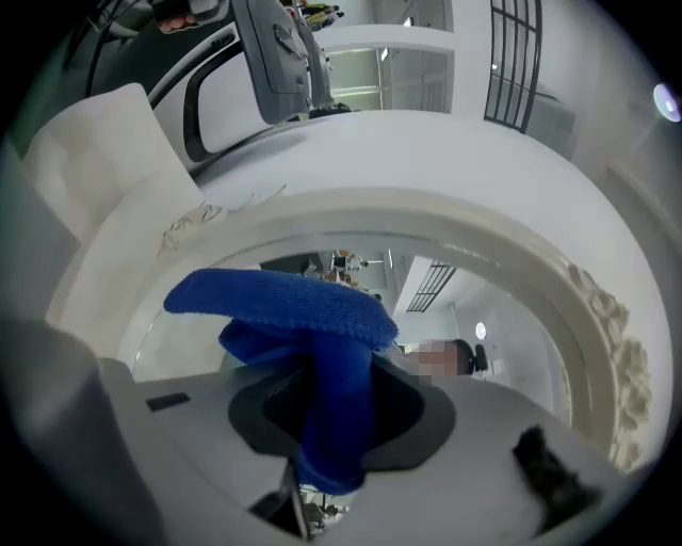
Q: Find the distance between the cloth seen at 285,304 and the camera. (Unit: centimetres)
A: 7.7 cm
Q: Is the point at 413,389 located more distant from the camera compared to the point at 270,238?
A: no
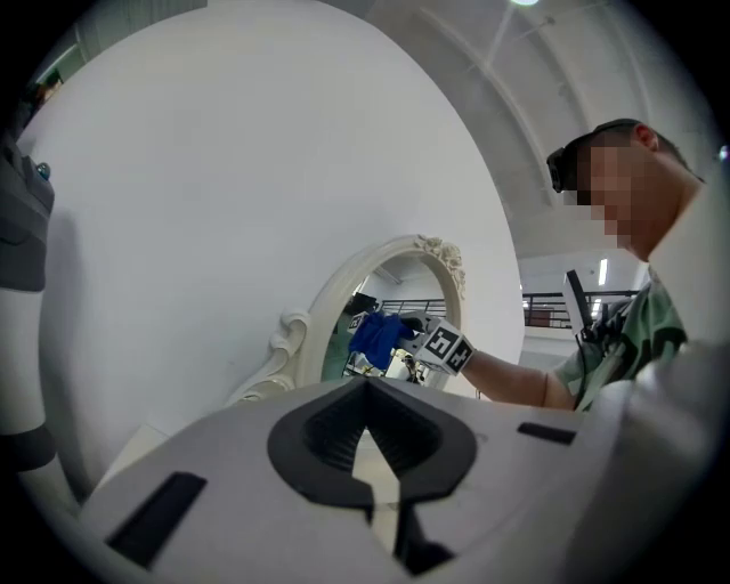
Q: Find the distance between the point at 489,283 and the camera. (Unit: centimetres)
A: 80.7 cm
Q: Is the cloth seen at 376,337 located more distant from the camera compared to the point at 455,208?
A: no
